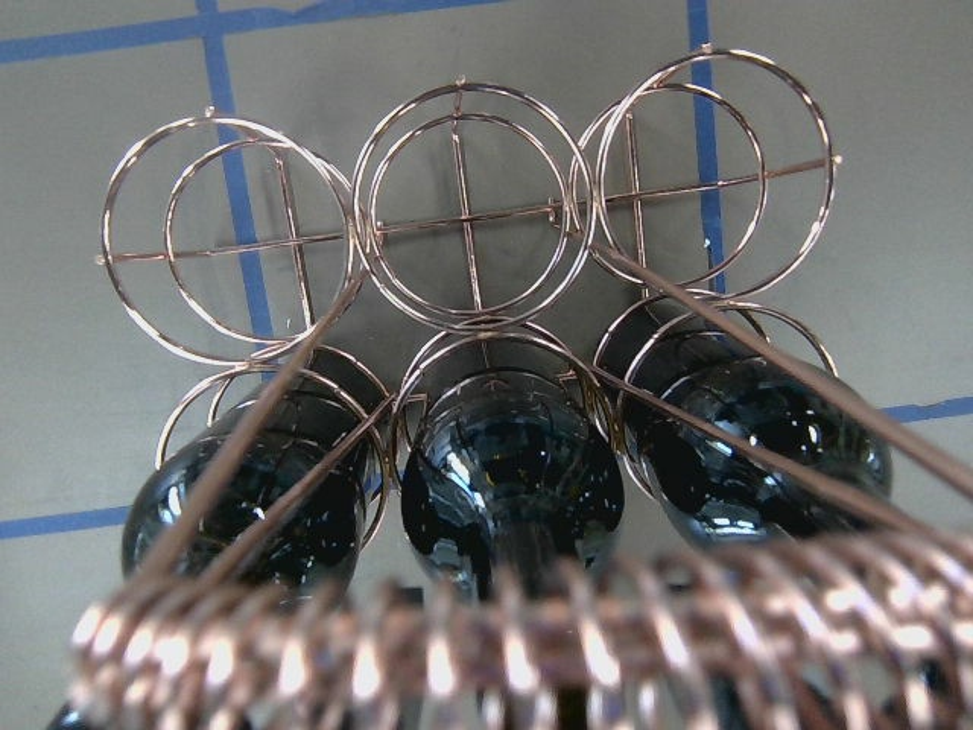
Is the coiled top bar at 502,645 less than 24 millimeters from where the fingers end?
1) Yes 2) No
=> 2
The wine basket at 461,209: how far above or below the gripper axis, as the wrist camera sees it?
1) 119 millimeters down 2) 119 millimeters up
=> 2
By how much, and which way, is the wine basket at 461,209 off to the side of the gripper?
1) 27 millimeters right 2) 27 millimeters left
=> 2
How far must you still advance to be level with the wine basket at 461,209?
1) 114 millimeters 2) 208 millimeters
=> 2
